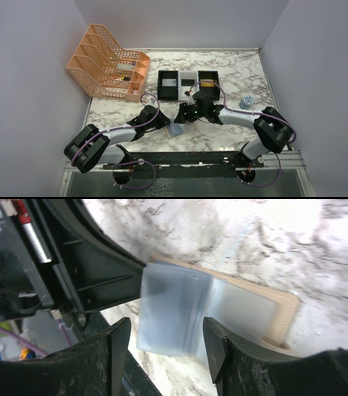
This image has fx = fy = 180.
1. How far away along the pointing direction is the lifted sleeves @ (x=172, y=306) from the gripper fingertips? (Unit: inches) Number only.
1.2
